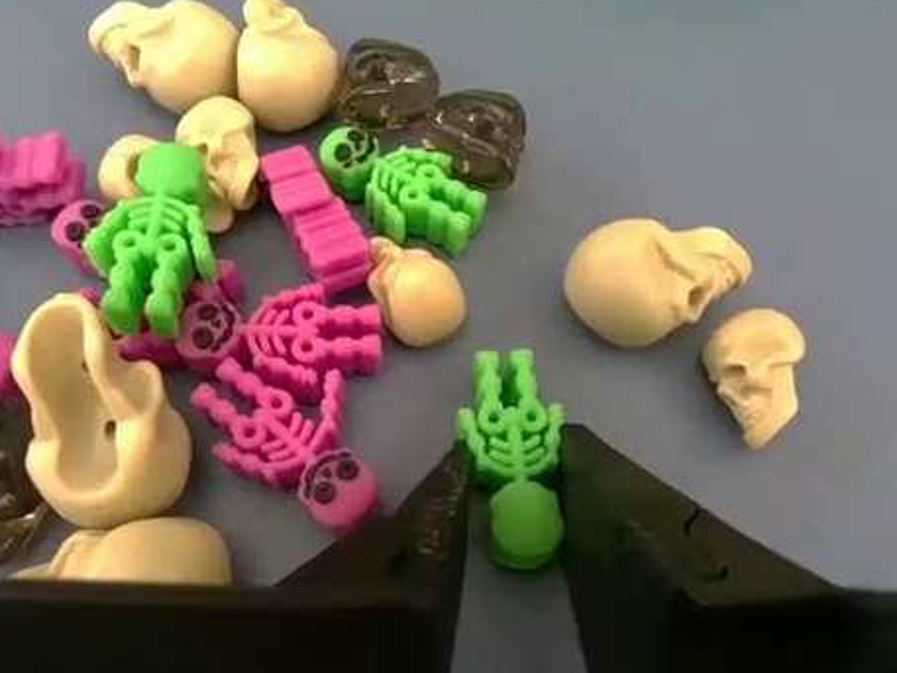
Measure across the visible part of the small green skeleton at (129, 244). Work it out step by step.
True size ≈ 1.9 cm
Edge pixels: (85, 249), (208, 236)
Size in pixels = √((208 − 85)² + (249 − 236)²) = 124 px
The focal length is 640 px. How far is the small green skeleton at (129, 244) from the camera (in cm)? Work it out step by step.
Distance = focal length × true size / size in pixels = 640 × 1.9 / 124 = 9.8 cm
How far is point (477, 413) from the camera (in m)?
0.103
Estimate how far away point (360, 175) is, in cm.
12.4
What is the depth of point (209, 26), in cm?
12.8
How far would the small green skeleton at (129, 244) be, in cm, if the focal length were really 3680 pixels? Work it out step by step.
Distance = focal length × true size / size in pixels = 3680 × 1.9 / 124 = 56.4 cm
